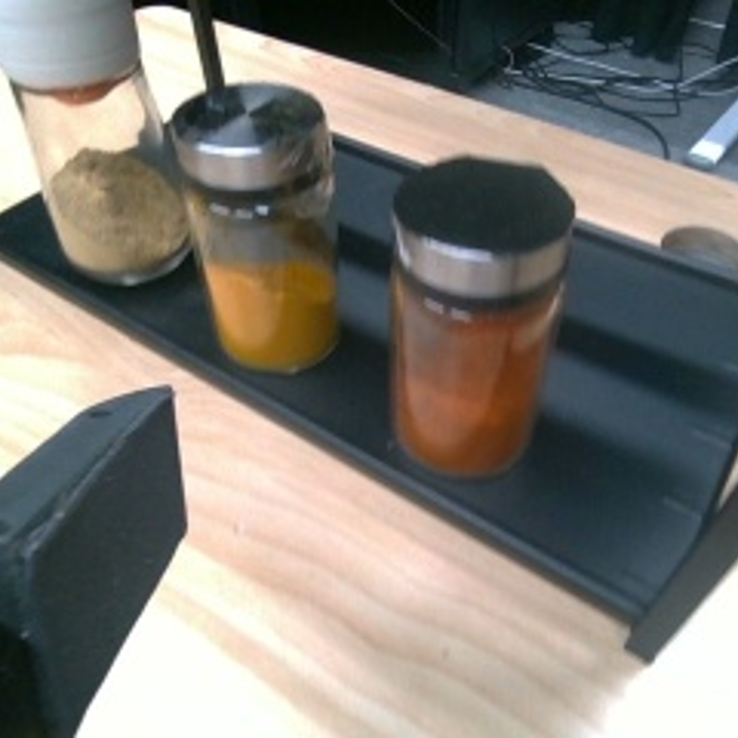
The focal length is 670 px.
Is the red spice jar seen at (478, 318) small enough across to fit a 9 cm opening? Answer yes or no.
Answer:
yes
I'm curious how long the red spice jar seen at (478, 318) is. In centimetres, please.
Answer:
approx. 11.2 cm
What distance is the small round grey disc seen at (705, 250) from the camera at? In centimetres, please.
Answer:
approx. 37.2 cm
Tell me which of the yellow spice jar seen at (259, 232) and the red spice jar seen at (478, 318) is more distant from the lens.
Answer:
the yellow spice jar
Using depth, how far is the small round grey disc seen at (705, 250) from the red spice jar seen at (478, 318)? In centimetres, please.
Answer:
approx. 23.6 cm
